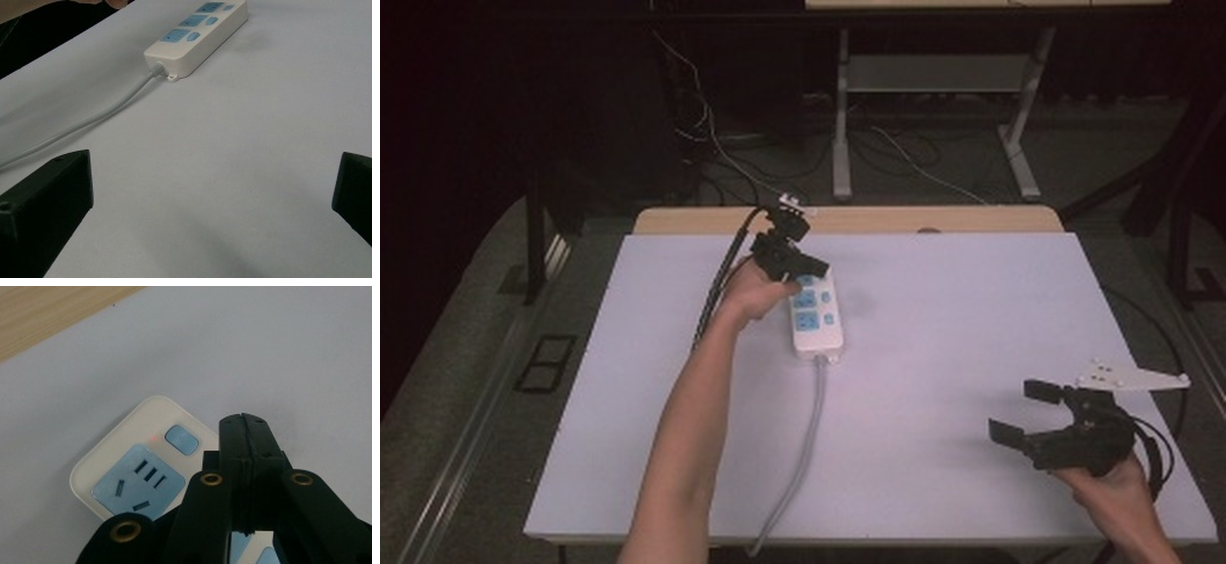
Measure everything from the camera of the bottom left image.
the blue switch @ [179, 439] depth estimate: 14.7 centimetres
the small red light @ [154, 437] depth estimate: 14.5 centimetres
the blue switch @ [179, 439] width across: 1.2 centimetres
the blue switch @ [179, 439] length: 1.8 centimetres
